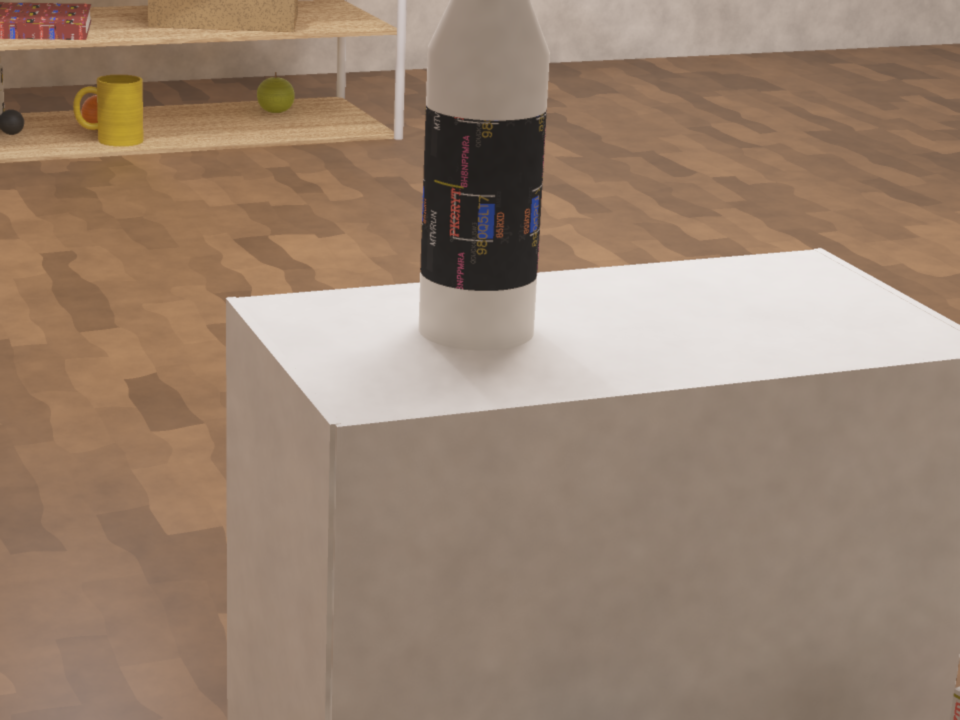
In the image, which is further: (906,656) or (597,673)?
(906,656)

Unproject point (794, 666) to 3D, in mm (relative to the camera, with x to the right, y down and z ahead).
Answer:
(211, 206, 1292)

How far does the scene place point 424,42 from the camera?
363.1cm

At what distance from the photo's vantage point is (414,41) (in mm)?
3622

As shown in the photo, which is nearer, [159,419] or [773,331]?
[773,331]

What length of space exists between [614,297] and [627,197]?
60.48 inches

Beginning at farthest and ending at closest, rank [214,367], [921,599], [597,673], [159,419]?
[214,367] > [159,419] > [921,599] > [597,673]

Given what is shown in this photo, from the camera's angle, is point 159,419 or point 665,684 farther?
point 159,419

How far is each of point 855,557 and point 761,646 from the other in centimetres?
8.6

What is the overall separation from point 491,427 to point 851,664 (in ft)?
1.127

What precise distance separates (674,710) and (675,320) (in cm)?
25.9

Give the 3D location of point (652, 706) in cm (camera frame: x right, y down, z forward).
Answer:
(11.3, 22.6, 125.8)

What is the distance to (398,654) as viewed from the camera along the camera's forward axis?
3.838 feet

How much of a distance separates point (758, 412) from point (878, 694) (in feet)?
0.830

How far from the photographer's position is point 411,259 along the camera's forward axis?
2529 mm

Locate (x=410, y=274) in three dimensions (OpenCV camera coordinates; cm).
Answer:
(-8.9, -11.0, 246.9)

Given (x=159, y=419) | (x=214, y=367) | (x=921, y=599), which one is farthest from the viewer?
(x=214, y=367)

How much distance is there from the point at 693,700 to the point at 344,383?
32.4cm

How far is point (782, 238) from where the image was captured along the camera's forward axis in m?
2.694

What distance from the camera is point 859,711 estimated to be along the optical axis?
1.329 meters

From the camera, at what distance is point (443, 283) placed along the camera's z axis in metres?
1.221

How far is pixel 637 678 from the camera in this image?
49.04 inches

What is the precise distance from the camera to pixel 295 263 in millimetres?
2492
